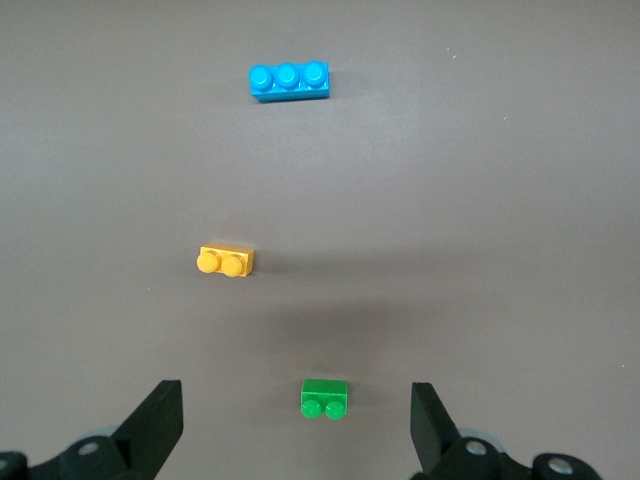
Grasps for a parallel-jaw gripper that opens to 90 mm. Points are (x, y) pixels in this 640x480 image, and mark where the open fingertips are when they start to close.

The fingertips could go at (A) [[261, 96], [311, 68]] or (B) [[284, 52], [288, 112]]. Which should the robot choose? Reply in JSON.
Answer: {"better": "B", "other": "too_narrow"}

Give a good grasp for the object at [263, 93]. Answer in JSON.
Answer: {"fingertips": [[289, 59], [292, 104]]}

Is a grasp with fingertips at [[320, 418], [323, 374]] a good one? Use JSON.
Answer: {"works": true}

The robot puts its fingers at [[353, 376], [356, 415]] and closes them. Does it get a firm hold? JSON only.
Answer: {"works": false, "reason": "slips"}

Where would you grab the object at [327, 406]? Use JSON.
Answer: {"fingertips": [[324, 375], [324, 417]]}

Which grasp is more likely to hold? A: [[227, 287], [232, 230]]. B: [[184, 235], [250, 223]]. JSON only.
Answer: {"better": "A", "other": "misses"}

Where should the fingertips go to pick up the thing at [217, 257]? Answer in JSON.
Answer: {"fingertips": [[223, 235], [232, 282]]}

